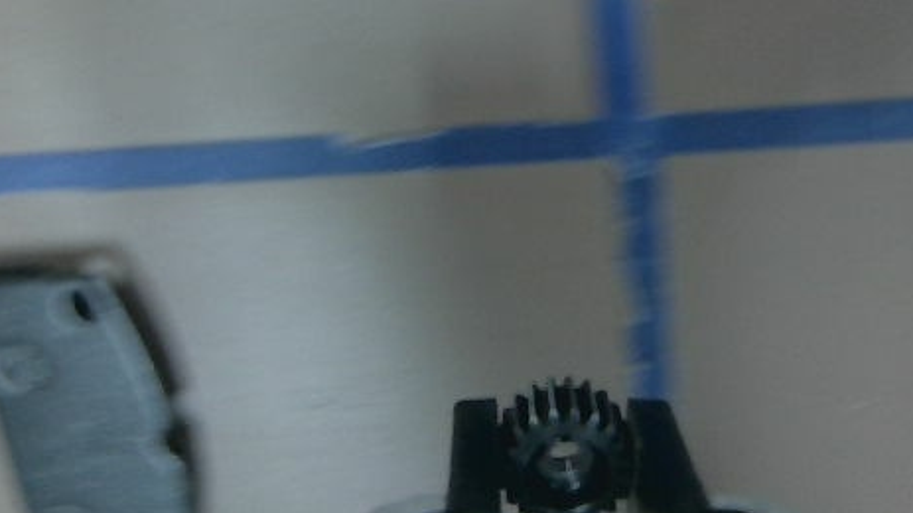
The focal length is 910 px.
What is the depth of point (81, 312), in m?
0.212
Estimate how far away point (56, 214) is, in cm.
21.0
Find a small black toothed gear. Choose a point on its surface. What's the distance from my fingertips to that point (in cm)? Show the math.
Where the fingertips would meet: pixel (561, 455), depth ≈ 16.0 cm
Small black toothed gear: pixel (566, 435), depth ≈ 14.2 cm
Ahead = object depth - fingertip depth = 14.2 - 16.0 = -1.8 cm
Right of the fingertips ≈ 0.0 cm
Down from the fingertips ≈ -1.0 cm
Distance = √(ahead² + right² + down²) = √((-1.8)² + 0.0² + (-1.0)²) = 2.1 cm
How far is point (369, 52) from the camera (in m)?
0.197
